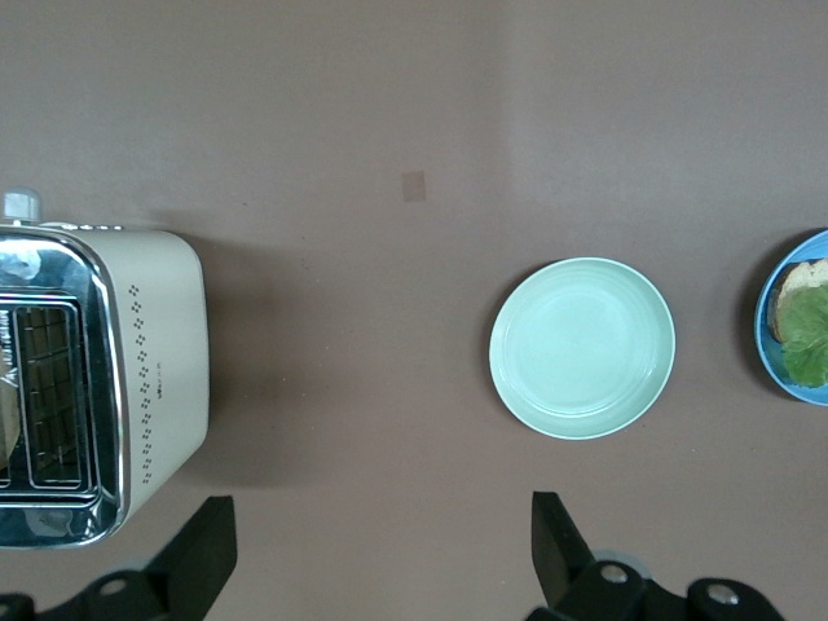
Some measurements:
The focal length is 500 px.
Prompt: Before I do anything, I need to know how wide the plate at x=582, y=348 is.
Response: About 196 mm

